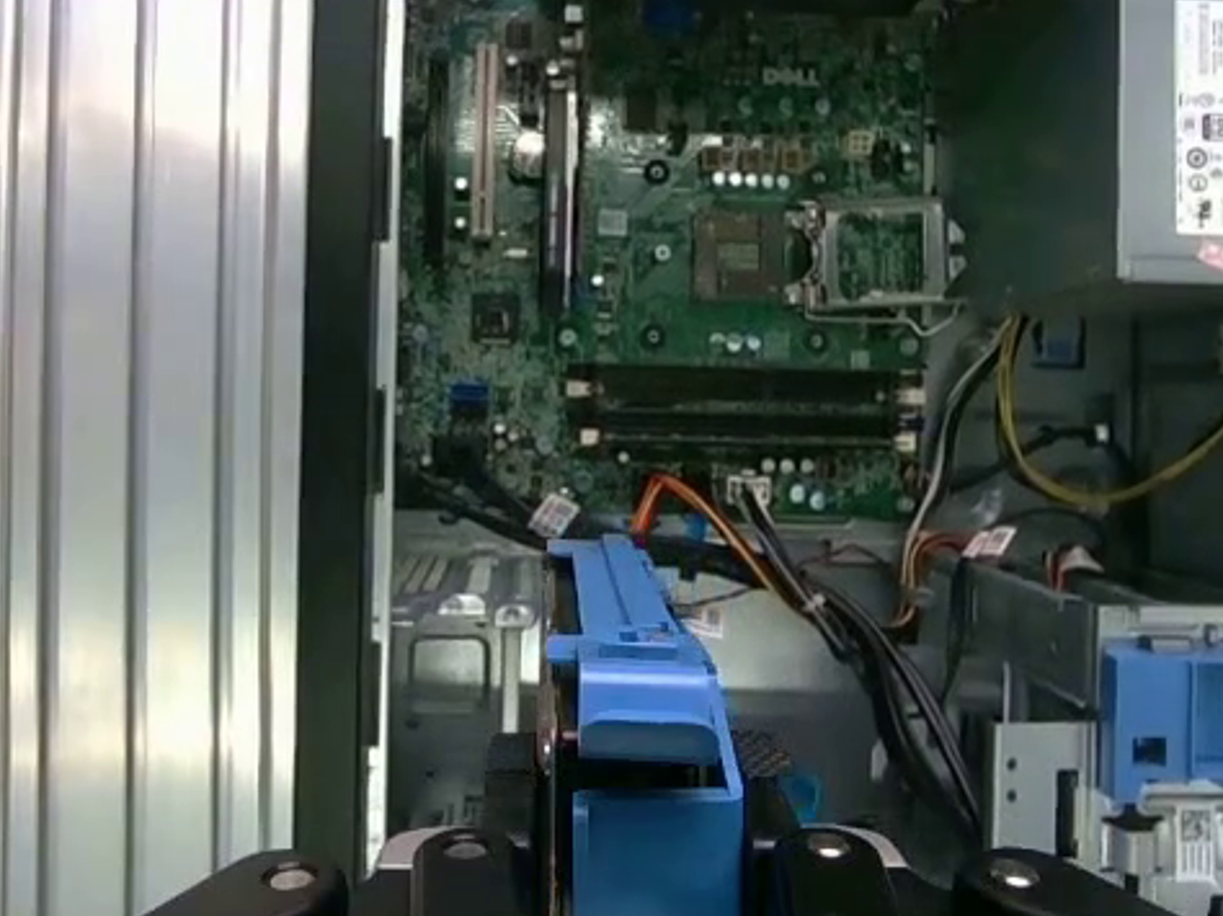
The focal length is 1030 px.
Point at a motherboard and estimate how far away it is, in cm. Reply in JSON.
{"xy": [674, 230], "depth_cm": 46.9}
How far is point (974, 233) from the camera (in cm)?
44.0
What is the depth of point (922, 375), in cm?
47.4
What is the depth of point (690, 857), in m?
0.124
